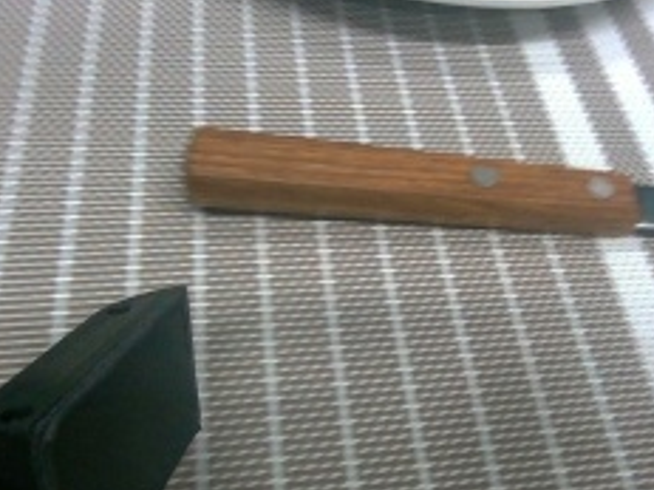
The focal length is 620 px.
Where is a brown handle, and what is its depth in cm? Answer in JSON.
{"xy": [259, 174], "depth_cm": 12.5}
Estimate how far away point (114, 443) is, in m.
0.070
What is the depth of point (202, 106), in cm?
14.7
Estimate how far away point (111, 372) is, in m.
0.070
